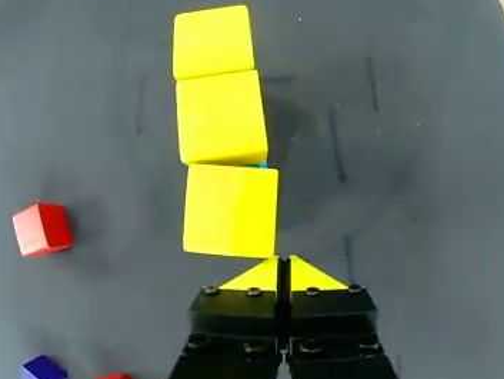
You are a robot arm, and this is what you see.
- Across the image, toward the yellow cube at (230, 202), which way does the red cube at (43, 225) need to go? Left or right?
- right
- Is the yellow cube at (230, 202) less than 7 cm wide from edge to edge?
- yes
